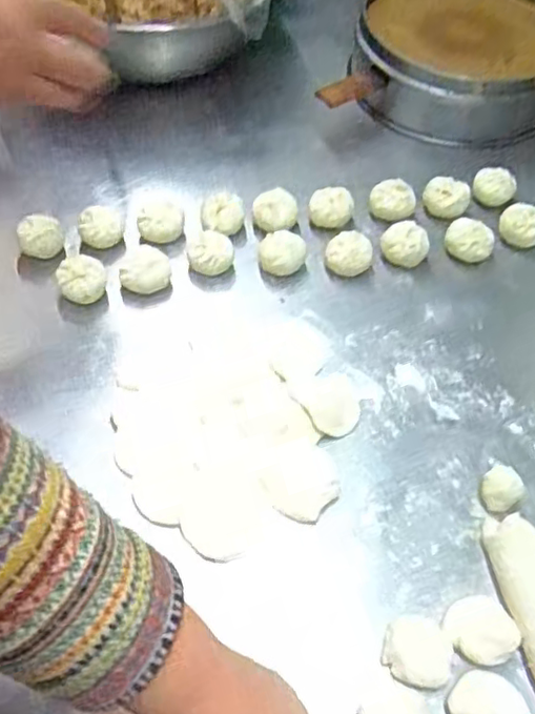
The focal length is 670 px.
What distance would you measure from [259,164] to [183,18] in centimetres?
15.5

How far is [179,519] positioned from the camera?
472 mm

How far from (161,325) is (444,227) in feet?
0.948

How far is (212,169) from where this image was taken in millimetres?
708

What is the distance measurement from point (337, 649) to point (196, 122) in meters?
0.555

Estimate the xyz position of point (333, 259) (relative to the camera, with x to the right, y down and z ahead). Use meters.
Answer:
(0.059, -0.087, 0.607)

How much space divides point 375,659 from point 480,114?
0.552 m

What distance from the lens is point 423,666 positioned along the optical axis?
0.414 meters

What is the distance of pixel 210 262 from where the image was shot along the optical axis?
59.9 cm

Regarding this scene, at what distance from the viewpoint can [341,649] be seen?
0.433m

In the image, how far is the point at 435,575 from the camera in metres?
0.458

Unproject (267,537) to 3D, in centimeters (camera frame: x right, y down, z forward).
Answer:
(0.0, 12.9, 47.2)

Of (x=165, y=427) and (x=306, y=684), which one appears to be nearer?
(x=306, y=684)

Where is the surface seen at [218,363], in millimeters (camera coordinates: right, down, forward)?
(-41, 5, 552)

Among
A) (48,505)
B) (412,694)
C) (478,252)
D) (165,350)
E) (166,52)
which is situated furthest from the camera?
(166,52)

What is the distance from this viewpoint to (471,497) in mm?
495

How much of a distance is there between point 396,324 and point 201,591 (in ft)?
0.923

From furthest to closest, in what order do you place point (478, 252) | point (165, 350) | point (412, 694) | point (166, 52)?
1. point (166, 52)
2. point (478, 252)
3. point (165, 350)
4. point (412, 694)

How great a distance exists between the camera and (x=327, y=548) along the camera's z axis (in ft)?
1.536

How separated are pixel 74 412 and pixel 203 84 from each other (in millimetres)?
438

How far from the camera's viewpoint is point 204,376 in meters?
0.542

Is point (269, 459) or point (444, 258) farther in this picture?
point (444, 258)

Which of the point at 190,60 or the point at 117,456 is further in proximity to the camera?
the point at 190,60
